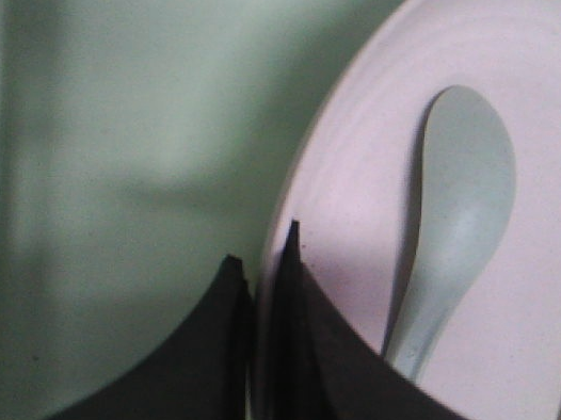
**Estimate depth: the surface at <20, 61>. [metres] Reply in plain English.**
From where the picture was taken, the surface at <20, 61> is about 0.126m away.

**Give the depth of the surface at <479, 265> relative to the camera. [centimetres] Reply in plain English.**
The z-distance from the camera to the surface at <479, 265> is 18.8cm.

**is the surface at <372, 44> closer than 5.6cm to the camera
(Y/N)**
N.

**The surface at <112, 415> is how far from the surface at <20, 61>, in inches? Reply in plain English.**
Straight-line distance, the surface at <20, 61> to the surface at <112, 415>: 3.9in.

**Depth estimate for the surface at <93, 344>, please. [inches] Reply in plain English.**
The estimated depth of the surface at <93, 344> from the camera is 5.5in.

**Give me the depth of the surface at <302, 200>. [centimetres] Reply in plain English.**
In this image, the depth of the surface at <302, 200> is roughly 14.8cm.

